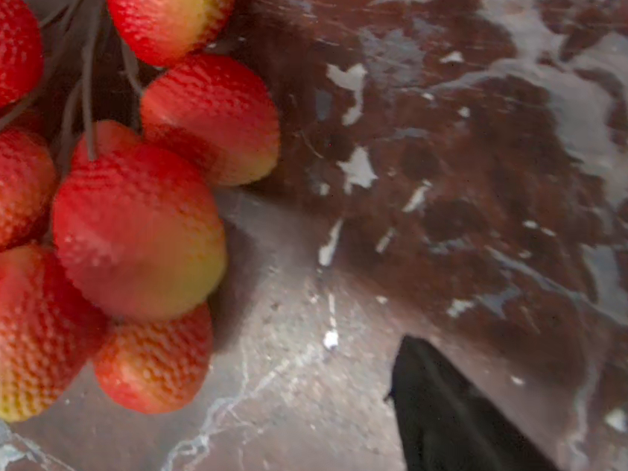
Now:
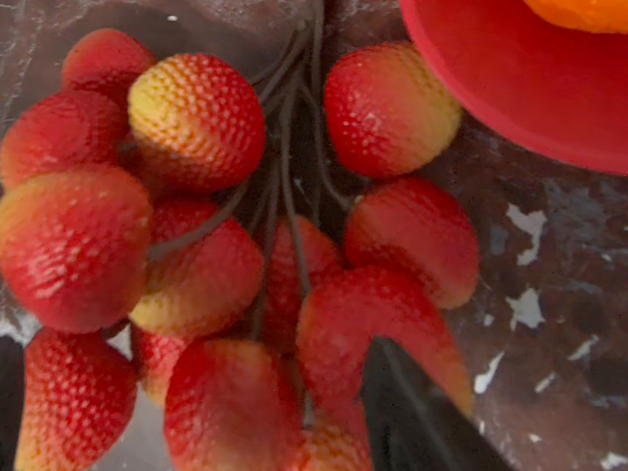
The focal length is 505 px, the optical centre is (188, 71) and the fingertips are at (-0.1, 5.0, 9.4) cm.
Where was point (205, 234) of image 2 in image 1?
out of view
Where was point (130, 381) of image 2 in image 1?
out of view
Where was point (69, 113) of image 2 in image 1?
out of view
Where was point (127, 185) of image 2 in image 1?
out of view
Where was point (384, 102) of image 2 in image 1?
out of view
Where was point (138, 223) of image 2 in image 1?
out of view
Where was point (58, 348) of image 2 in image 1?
out of view
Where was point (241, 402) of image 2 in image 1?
[4, 300]
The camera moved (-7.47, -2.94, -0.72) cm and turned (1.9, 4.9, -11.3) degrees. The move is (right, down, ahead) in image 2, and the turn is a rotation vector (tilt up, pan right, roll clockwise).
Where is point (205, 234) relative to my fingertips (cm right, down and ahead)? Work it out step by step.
Match in image 1: out of view, so can't triangulate
Depth by eye ≈ 13.1 cm
Right of the camera ≈ 0.5 cm
Down from the camera ≈ 4.0 cm
From the fingertips = (right, down, depth) - fingertips = (0.5, 4.0, 13.1) - (-0.1, 5.0, 9.4) = (0.6, -1.0, 3.7) cm
Between the fingers? no
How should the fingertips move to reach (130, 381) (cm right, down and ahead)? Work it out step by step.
Match in image 1: out of view, so can't triangulate
Depth by eye ≈ 14.9 cm
Right of the camera ≈ -1.7 cm
Down from the camera ≈ 8.6 cm
From the fingertips = (right, down, depth) - fingertips = (-1.7, 8.6, 14.9) - (-0.1, 5.0, 9.4) = (-1.6, 3.6, 5.5) cm
Between the fingers? no
